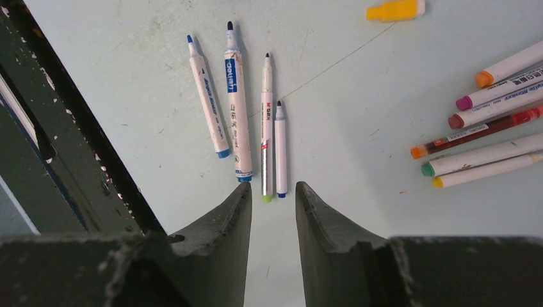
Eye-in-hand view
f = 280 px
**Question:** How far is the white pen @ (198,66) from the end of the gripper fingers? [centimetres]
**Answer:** The white pen @ (198,66) sits 15 cm from the gripper's fingertips.

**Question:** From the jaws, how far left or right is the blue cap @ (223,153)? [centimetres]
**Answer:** Seen from the wrist camera, the blue cap @ (223,153) is offset from the fingertips by 5 cm left.

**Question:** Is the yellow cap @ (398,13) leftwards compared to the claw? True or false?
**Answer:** false

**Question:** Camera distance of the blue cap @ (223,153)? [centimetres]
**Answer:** Along the camera's viewing axis, the blue cap @ (223,153) is 25 cm out.

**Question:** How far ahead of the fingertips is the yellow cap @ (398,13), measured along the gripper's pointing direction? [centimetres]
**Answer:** Along the tool axis, the yellow cap @ (398,13) sits beyond the tool tip by 13 cm.

